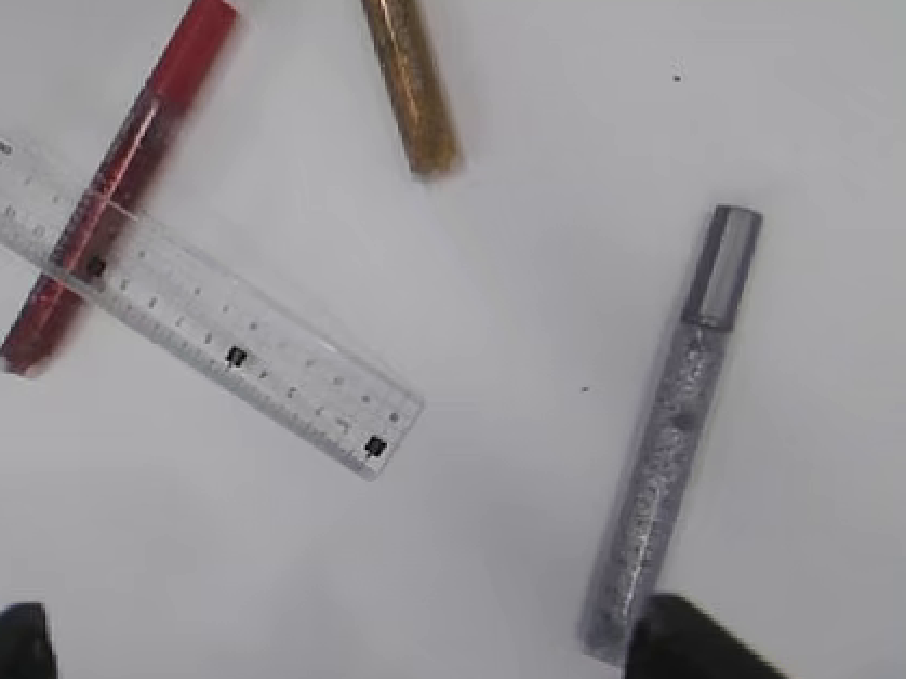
Prompt: How much approach distance remains between the fingertips and the silver glue pen at <638, 535>? Round it. Spell it out.
Response: Six inches

Prompt: Sideways move to line up with the silver glue pen at <638, 535>, please. Round it. Spell it out.
Response: Right by three inches

